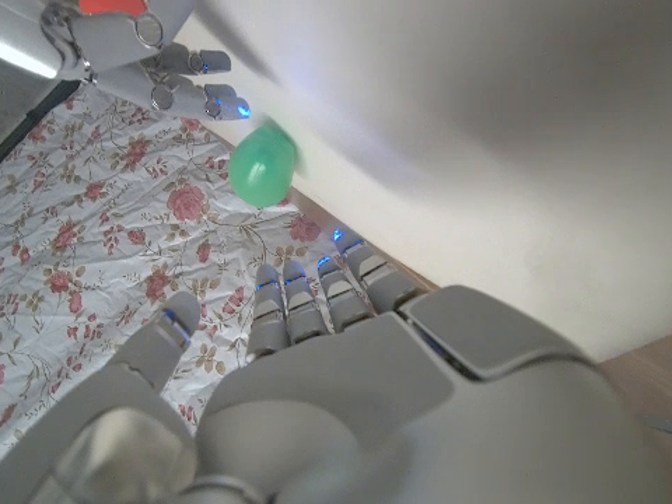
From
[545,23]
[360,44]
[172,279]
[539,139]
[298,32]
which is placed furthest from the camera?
[172,279]

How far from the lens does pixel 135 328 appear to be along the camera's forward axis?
57.1cm

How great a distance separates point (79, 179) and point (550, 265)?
3.011 feet

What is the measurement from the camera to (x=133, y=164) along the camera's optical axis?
2.263 ft

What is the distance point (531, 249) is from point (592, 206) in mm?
51

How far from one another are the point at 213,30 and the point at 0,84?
96.8 cm

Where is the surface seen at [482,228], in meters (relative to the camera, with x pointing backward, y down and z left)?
(-0.203, -0.013, -0.087)

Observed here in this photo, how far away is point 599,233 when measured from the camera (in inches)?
5.69

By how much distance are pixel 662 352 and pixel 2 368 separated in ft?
3.247

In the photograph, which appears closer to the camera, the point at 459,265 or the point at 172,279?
the point at 459,265

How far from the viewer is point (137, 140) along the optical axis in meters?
0.708

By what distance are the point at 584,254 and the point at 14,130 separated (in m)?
1.239

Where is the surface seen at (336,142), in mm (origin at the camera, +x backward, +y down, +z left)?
(-247, -78, 1)

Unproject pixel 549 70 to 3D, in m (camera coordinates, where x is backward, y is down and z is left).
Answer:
(-0.108, -0.052, -0.066)

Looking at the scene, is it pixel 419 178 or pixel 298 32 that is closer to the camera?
pixel 298 32

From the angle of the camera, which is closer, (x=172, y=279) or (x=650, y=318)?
(x=650, y=318)

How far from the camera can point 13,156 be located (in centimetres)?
75.1

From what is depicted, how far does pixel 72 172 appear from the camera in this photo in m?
0.707

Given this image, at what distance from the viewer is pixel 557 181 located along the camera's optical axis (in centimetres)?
13.8

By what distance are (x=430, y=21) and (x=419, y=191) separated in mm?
107

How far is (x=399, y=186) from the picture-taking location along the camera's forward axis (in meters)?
0.233

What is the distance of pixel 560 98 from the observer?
113mm

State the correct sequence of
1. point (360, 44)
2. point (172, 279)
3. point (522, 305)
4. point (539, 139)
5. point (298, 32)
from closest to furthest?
1. point (539, 139)
2. point (360, 44)
3. point (298, 32)
4. point (522, 305)
5. point (172, 279)
